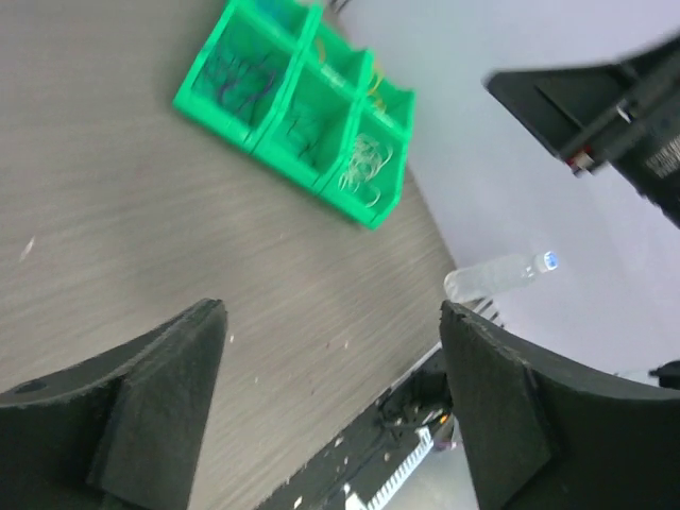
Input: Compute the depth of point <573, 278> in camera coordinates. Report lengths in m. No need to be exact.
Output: 0.77 m
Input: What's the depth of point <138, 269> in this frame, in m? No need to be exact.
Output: 0.48 m
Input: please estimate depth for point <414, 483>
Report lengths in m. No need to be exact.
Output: 0.64 m
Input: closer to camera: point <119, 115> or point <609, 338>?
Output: point <119, 115>
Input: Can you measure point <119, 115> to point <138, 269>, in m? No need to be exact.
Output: 0.20 m
